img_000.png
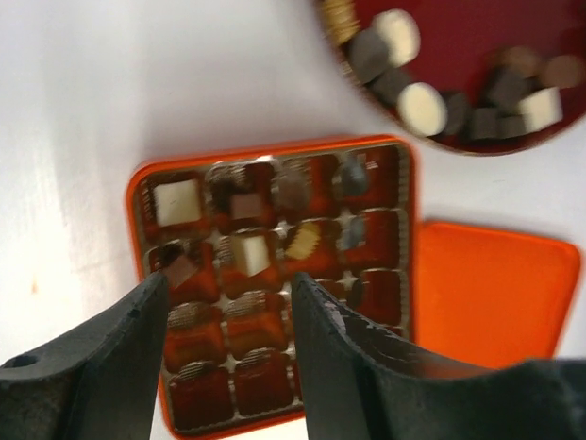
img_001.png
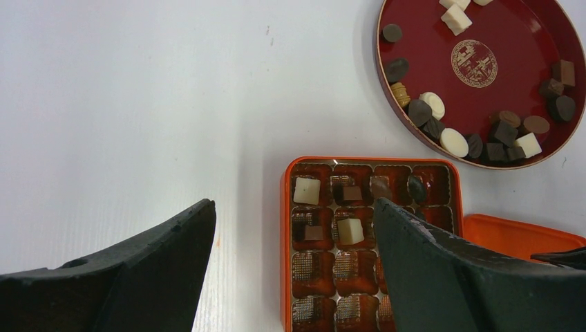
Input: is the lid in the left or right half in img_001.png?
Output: right
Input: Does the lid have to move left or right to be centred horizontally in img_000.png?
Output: left
